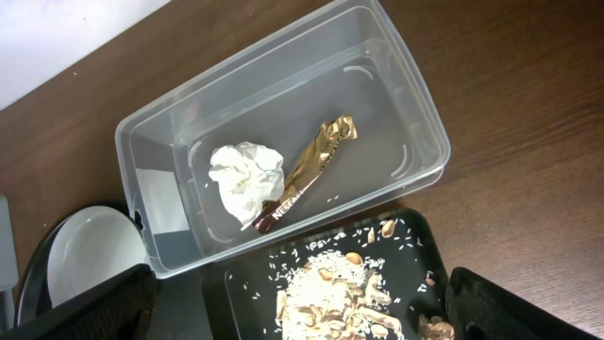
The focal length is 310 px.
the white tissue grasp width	3 in
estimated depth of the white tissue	14 in
